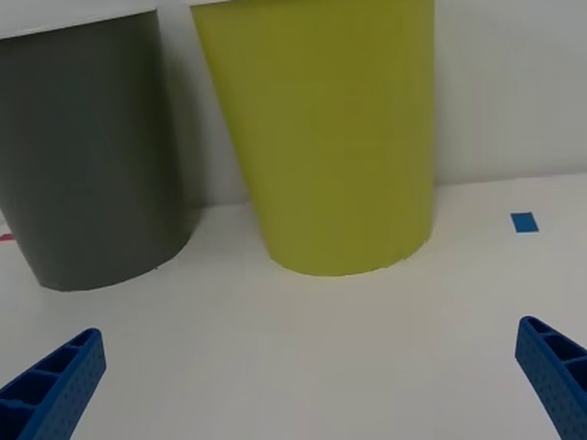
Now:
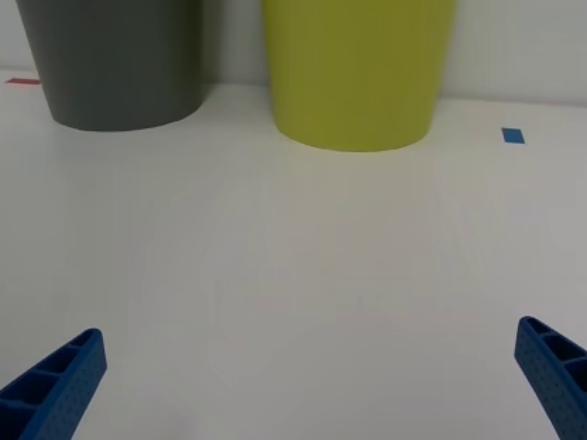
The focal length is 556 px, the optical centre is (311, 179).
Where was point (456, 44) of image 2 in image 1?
[446, 129]
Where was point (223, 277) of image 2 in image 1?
out of view
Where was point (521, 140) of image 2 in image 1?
[532, 225]
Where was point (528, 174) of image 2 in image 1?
[547, 271]
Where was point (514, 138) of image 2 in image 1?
[525, 225]
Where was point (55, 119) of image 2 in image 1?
[41, 283]
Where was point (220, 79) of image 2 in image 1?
[210, 201]
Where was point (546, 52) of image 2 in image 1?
[543, 122]
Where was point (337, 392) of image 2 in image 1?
out of view
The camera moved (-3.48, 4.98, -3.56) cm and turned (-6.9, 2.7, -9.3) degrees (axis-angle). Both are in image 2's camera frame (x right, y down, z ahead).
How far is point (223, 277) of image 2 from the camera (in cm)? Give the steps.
Same point in image 1: out of view, so can't triangulate
Depth by eye ≈ 33.4 cm
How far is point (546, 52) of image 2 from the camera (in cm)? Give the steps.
Same point in image 1: (543, 122)
Lens distortion: small
Without the rotation = (543, 122) rotated by (6.9, -2.7, 9.3) degrees = (528, 92)
Disparity in y = 92 - 52 = 40 px
Pixels from centre = 92 - 179 = -87 px
Depth = (focal length * move down - pixels from centre * move ahead) / disparity = (556 * 4.98 - (-87) * (-3.56)) / 40 = (2768.88 - 309.72) / 40 = 2459.16 / 40 = 61.5 cm
